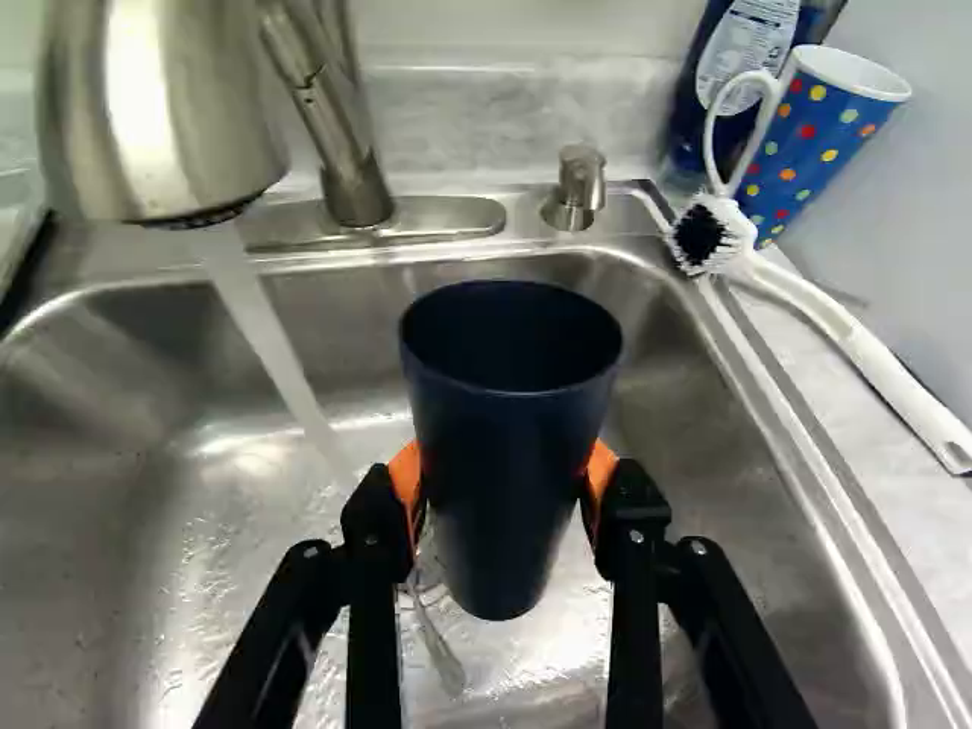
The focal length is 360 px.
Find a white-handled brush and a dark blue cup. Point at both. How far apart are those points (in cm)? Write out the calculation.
White-handled brush: at (710, 242), depth ≈ 29.7 cm
Dark blue cup: at (508, 360), depth ≈ 17.8 cm
Difference across the image ≈ 19.8 cm
Depth difference = 29.7 - 17.8 = 11.9 cm
Total distance = sqrt(difference across the image^2 + depth difference^2) = sqrt(19.8^2 + 11.9^2) = 23.1 cm
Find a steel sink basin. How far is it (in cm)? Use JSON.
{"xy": [163, 482], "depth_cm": 36.2}
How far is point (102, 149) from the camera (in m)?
0.070
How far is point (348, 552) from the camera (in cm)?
11.9
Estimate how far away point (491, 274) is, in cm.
33.7
